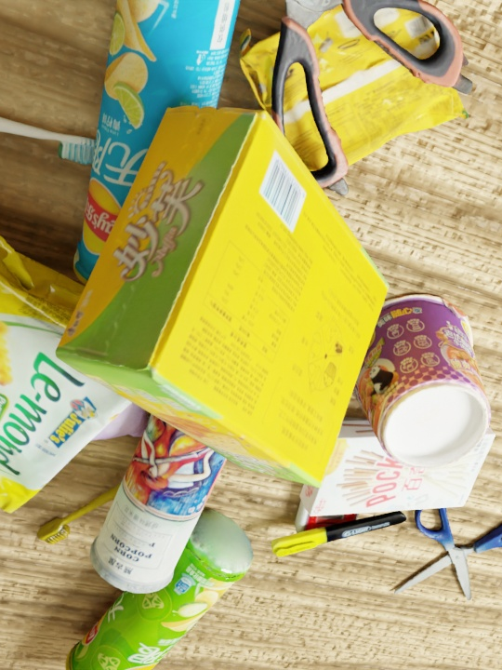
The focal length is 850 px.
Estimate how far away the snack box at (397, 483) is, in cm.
72.5
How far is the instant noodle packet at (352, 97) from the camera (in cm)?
53.6
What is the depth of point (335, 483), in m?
0.742
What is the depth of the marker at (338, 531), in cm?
76.4
